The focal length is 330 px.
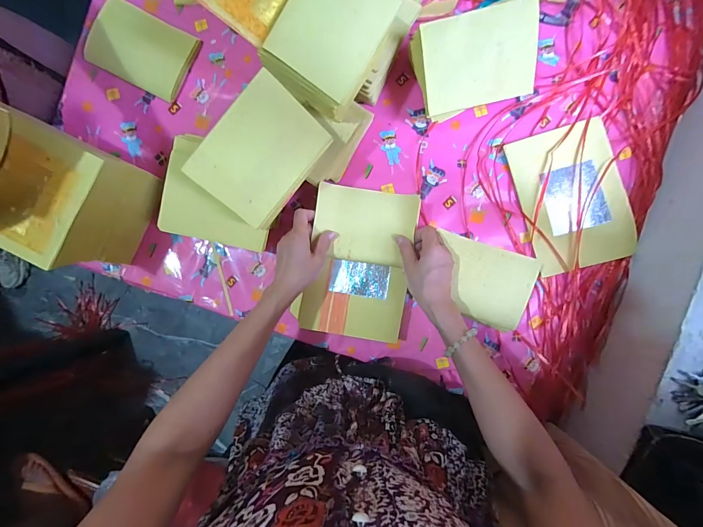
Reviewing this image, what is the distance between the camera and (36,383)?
114.0 cm

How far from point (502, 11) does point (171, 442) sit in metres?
0.654

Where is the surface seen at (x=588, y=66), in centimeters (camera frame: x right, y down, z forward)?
(39.3, -32.7, 55.2)

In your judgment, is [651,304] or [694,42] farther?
[694,42]

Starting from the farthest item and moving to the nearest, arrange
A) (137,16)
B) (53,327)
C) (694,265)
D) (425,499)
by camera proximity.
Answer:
(53,327), (137,16), (694,265), (425,499)

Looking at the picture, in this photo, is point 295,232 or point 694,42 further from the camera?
point 694,42

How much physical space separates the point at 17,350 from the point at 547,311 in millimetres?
1538

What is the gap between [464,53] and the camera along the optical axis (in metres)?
0.474

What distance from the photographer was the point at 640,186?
56.3cm

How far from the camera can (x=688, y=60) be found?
0.553 m

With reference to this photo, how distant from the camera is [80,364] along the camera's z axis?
1.248 meters

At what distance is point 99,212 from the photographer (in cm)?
46.2

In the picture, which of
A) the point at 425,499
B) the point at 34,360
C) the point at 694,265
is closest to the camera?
the point at 425,499

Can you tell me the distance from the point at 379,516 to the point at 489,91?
21.66 inches

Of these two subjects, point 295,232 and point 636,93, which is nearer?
point 295,232

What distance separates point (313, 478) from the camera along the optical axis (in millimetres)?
280

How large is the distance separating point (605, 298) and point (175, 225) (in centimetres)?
70.8

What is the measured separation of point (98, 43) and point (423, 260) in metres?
0.633

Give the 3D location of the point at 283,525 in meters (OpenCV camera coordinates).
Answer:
(-0.046, 0.176, 0.224)

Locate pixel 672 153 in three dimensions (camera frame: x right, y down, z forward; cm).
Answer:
(53.9, -18.4, 55.8)

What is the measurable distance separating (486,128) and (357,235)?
0.294m

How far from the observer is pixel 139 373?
4.602 ft

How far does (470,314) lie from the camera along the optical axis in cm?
51.5
